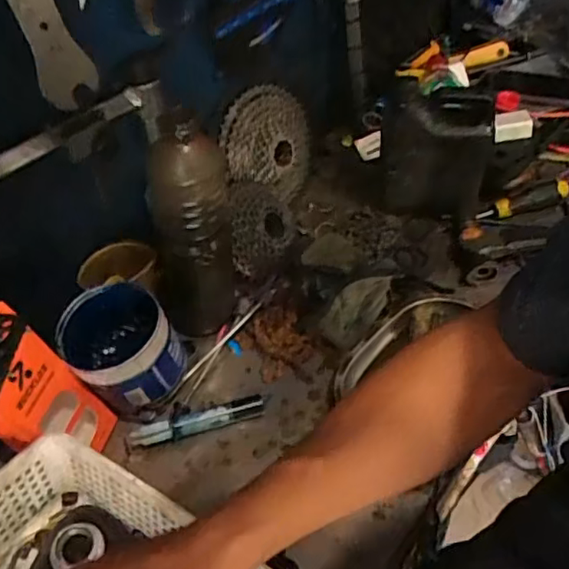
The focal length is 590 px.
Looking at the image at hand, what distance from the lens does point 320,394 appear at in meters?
0.643

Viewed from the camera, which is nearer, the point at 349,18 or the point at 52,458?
the point at 52,458

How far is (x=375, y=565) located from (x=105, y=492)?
247mm

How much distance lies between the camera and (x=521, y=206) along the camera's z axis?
80.8 centimetres

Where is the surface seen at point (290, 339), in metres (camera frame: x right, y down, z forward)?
(0.007, 0.063, 0.676)

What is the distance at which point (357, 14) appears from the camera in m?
0.743

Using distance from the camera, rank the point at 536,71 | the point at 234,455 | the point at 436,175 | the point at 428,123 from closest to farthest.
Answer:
the point at 234,455
the point at 428,123
the point at 436,175
the point at 536,71

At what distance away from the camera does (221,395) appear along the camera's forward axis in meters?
0.635

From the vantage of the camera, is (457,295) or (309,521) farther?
(457,295)

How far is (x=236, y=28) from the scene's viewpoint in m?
0.612

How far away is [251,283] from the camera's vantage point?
2.366 feet

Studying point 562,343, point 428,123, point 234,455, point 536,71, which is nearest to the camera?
point 562,343

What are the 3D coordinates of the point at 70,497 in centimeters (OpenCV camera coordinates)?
(-19.9, 19.8, 55.1)

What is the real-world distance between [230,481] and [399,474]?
23.7 cm

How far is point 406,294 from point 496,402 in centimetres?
31.4

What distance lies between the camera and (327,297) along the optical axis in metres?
0.672

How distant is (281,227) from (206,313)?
144 mm

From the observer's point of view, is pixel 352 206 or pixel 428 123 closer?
pixel 428 123

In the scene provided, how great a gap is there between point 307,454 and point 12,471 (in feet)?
0.906

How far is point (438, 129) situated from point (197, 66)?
289mm

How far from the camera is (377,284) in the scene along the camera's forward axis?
68.1 centimetres

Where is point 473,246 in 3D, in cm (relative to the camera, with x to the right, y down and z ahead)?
(23.2, -4.7, 72.9)

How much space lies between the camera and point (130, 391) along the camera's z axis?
0.565 metres
